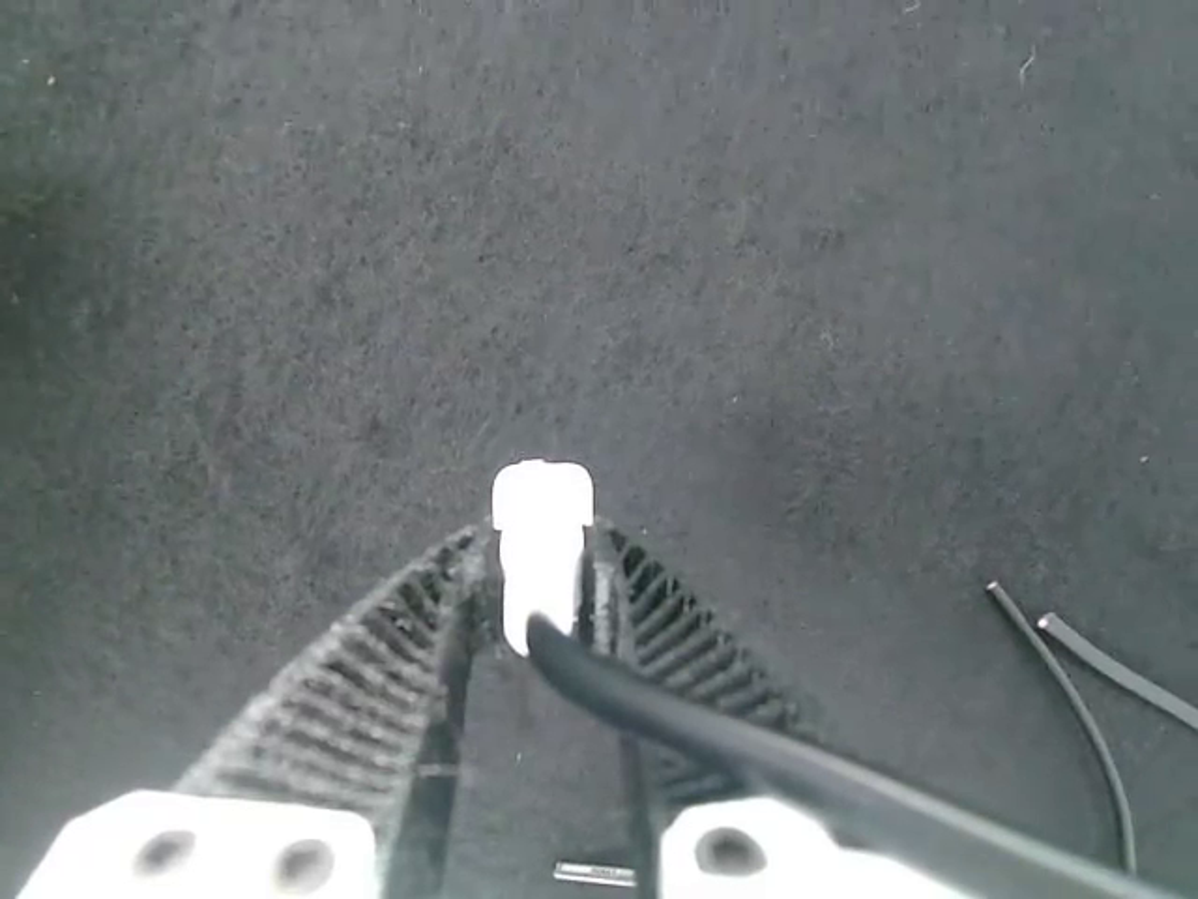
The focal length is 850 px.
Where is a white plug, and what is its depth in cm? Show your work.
Position in the image: (543, 501)
Endpoints: (500, 557), (581, 557)
Size in the image = 581 - 500 = 81 px
Actual size: about 1.2 cm
Depth = focal length * actual size / size in the image = 850 * 1.2 / 81 = 12.6 cm
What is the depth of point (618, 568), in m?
0.119
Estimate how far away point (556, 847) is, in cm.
20.9
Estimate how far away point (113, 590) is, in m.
0.200
